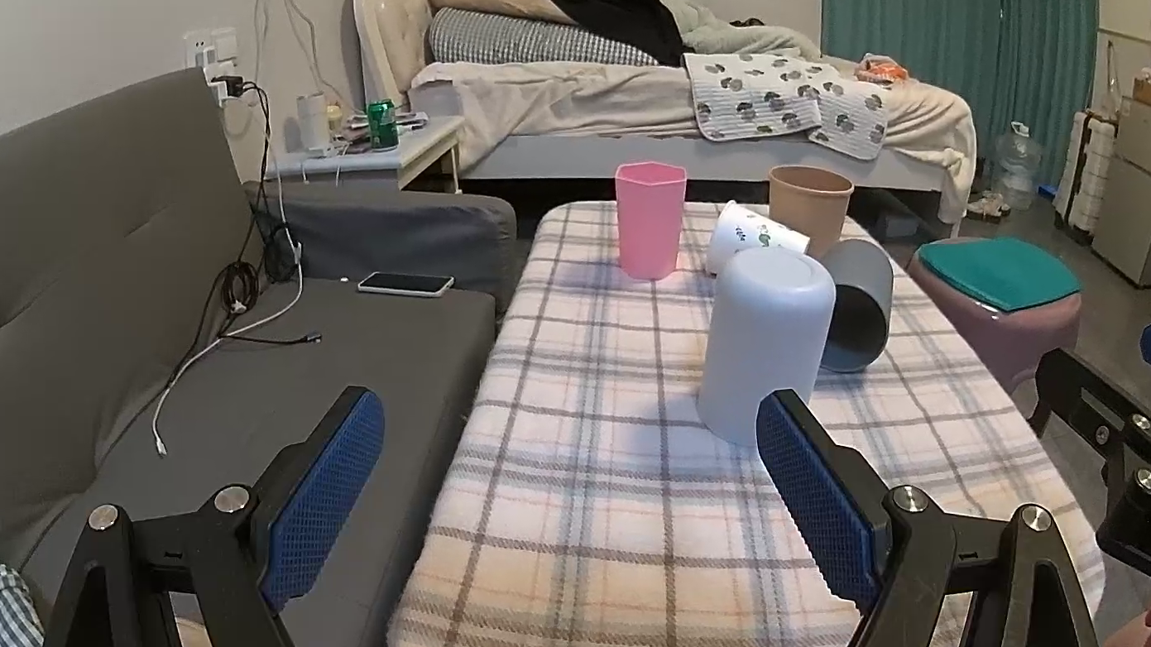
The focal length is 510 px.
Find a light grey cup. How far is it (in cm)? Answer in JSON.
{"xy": [766, 342], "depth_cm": 24.7}
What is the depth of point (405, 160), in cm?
106.5
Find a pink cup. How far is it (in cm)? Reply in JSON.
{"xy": [650, 218], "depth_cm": 43.9}
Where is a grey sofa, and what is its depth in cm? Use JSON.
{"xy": [133, 268], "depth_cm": 55.3}
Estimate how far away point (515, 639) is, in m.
0.172
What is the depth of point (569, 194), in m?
1.746
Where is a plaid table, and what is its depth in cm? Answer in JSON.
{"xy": [630, 558], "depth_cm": 21.1}
